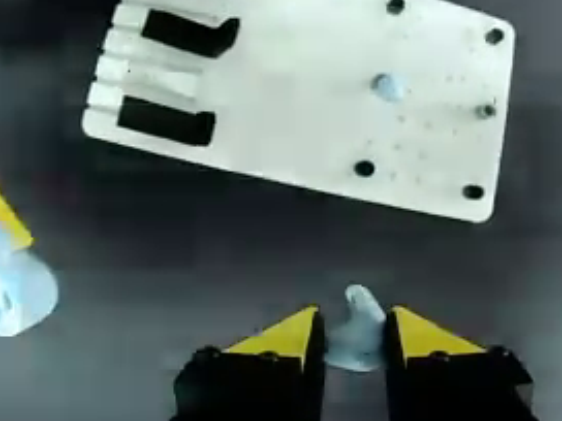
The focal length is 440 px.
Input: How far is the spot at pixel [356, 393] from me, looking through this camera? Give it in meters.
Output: 0.303 meters
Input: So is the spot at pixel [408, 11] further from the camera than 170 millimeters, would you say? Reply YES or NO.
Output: YES
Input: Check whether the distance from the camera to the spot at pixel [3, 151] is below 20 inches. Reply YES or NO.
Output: YES
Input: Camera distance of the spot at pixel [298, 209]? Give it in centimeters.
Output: 29.6 centimeters
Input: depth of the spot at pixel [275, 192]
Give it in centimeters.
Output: 29.5 centimeters
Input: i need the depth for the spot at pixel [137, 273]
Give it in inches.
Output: 11.7 inches
